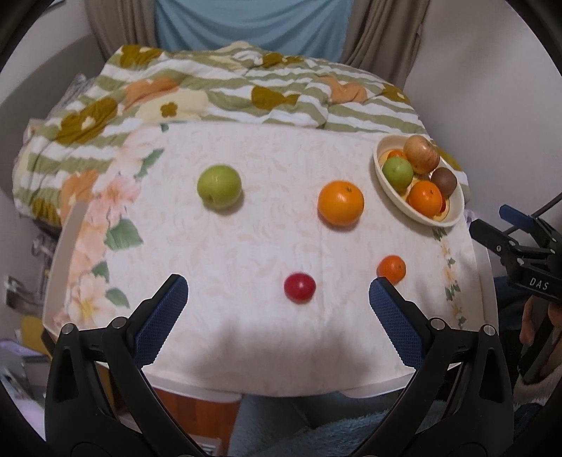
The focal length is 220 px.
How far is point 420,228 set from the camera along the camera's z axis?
0.285 m

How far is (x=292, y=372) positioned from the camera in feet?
0.591

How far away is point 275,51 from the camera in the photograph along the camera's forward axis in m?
1.176

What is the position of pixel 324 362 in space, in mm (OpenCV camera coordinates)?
(48, 157, 187)

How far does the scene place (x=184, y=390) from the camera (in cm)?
15.5

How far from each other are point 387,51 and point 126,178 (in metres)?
1.540

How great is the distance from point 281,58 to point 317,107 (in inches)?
22.52

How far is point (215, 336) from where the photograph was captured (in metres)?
0.193

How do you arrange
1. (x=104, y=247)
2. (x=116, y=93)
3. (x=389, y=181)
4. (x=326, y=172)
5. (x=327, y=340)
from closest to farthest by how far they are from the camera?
(x=327, y=340) → (x=104, y=247) → (x=389, y=181) → (x=326, y=172) → (x=116, y=93)

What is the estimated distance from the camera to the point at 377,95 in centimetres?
84.8

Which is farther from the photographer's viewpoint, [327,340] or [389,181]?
[389,181]

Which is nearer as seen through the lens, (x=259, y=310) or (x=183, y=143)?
(x=259, y=310)

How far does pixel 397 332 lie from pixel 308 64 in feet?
3.854

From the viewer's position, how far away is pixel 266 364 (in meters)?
0.183

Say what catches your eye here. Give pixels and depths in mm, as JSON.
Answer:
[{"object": "small mandarin", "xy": [391, 269], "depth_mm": 224}, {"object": "green apple", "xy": [219, 187], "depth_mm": 238}, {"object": "table", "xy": [246, 352], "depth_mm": 189}, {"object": "little red tomato", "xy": [299, 287], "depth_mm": 207}]

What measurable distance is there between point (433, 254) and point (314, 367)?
23.5cm

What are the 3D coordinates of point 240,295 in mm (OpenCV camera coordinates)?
(-42, 87, 220)

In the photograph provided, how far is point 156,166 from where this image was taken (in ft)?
0.979
